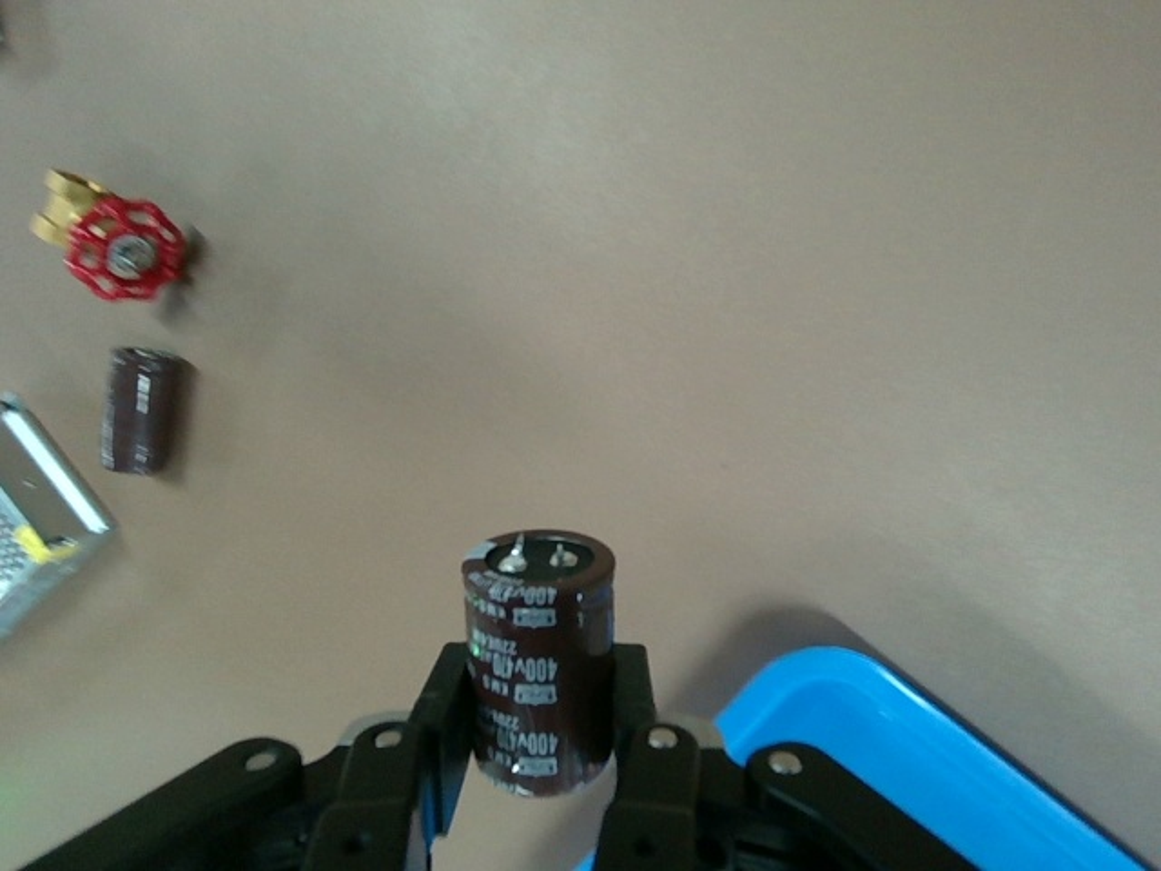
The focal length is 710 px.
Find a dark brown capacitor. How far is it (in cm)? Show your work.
Location: (539, 663)
Opposite edges: (537, 530), (537, 795)
Apparent size = 795 - 530 = 265 px
Actual size: about 5.1 cm
Distance = focal length * actual size / apparent size = 710 * 5.1 / 265 = 13.7 cm
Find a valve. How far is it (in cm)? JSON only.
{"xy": [122, 249], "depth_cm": 32.7}
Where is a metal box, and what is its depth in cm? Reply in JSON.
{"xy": [37, 536], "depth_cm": 35.6}
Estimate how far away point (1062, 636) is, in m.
0.303
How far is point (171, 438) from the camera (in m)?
0.375
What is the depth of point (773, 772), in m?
0.107
